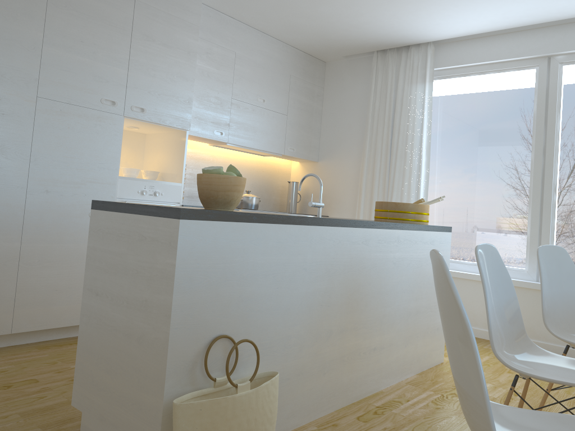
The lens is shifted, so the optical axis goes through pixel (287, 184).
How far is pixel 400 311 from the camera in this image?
9.74 ft

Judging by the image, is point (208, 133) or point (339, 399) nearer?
point (339, 399)

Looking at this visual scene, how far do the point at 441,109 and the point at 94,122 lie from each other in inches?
126

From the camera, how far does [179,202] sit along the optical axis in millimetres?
3953

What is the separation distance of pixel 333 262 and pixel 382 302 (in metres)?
0.57

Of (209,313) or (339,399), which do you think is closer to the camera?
(209,313)

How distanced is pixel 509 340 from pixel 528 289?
2.39 meters

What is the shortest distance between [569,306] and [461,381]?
178 centimetres

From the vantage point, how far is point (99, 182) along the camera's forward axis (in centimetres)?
341

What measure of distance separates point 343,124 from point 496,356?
389 centimetres

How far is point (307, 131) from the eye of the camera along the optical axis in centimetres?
548

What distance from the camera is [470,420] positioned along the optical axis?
1133mm

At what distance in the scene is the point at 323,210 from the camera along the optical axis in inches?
218

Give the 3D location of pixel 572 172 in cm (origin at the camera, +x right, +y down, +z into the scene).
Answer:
(234, -10, 408)

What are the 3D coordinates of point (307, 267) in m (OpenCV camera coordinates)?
(0.09, 0.38, 2.26)

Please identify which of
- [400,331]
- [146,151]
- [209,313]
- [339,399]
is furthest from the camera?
[146,151]

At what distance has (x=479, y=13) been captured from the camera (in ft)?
13.4

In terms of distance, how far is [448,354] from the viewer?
1224 millimetres

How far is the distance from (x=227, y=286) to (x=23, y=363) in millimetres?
1662

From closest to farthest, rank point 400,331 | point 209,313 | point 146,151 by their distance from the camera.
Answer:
point 209,313, point 400,331, point 146,151

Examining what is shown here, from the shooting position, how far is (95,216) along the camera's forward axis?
2.07m

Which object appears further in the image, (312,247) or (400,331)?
(400,331)

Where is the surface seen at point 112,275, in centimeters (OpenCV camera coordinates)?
(-69, 36, 194)
